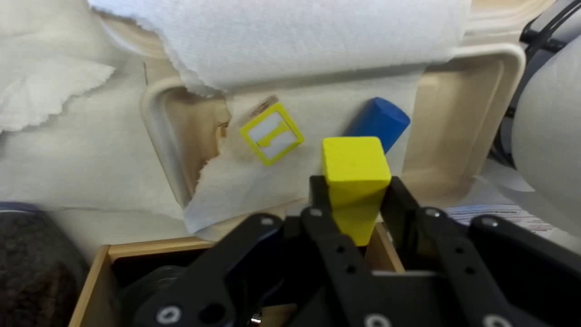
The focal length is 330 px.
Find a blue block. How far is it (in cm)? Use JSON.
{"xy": [380, 122], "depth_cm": 21.4}
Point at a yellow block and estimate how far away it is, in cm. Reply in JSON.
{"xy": [356, 159], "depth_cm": 16.1}
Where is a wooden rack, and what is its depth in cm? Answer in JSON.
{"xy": [160, 246], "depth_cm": 29.3}
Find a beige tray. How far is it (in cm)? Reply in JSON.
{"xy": [454, 118], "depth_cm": 25.1}
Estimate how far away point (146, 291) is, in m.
0.285
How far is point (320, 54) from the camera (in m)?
0.174
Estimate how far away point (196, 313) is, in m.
0.080
